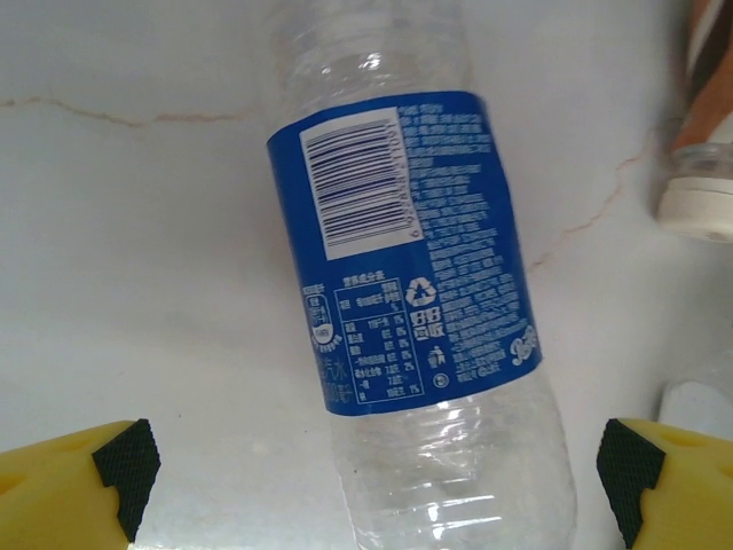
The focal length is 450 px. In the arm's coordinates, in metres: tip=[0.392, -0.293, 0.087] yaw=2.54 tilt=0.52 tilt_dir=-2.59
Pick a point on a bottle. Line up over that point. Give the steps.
Bottle: at (451, 453)
Going straight down, the gripper lands at: (356, 415)
Offset right in the image ≈ 0.025 m
Offset up in the image ≈ -0.011 m
Image right, in the arm's axes = (cos(yaw), sin(yaw)) = (cos(2.54), sin(2.54)) = (-0.824, 0.566)
Image up, in the arm's axes = (-sin(yaw), cos(yaw)) = (-0.566, -0.824)
Move = offset right * image right + offset up * image up = 0.025 * (-0.824, 0.566) + (-0.011) * (-0.566, -0.824) = (-0.014, 0.023) m
Target = tip + move = (0.392, -0.293) + (-0.014, 0.023) = (0.378, -0.270) m
Distance to move = sqrt((-0.014)^2 + 0.023^2) = 0.027 m
Lined up before the move (within 0.02 m)? 0.027 >= 0.02, so no
